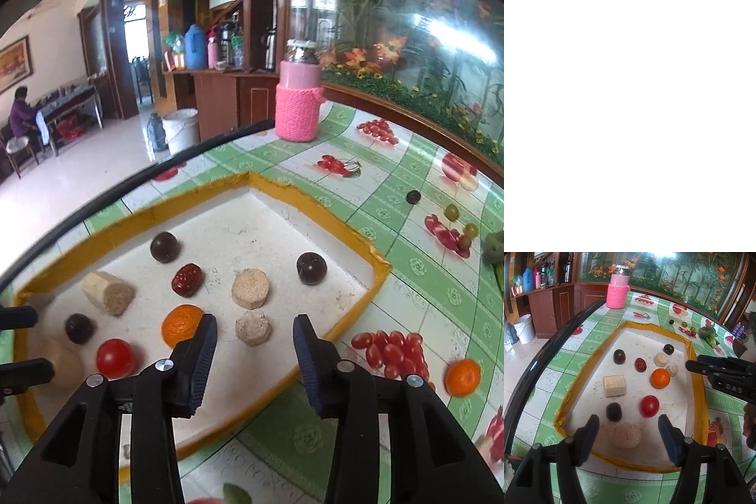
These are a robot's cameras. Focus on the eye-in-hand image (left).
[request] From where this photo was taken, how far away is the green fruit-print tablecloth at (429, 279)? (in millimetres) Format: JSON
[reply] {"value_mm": 203}
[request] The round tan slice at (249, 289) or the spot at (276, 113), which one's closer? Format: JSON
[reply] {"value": "round tan slice at (249, 289)"}
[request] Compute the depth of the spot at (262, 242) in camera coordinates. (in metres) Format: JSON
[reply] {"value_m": 0.231}
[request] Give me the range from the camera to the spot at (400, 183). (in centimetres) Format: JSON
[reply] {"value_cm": 32.0}
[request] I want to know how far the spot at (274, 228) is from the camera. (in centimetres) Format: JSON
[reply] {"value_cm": 24.3}
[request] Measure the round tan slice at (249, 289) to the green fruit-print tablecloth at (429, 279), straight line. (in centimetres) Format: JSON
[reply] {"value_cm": 19.3}
